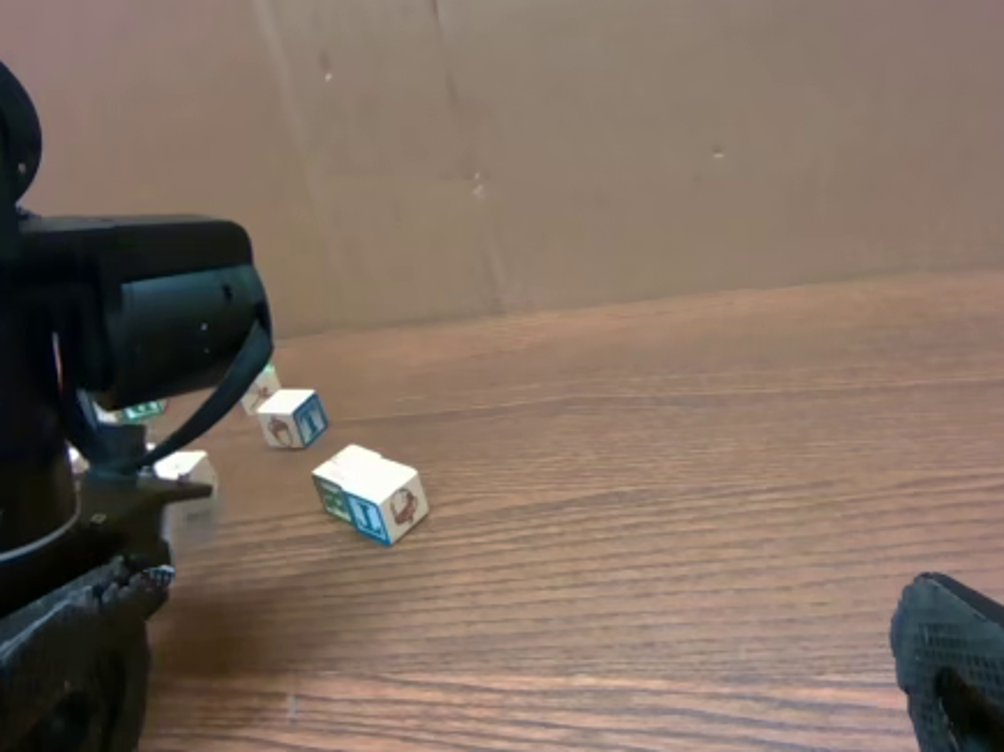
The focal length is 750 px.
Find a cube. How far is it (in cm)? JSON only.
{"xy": [291, 414], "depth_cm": 50.3}
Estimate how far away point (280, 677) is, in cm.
33.4
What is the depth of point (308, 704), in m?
0.317
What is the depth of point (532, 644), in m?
0.325
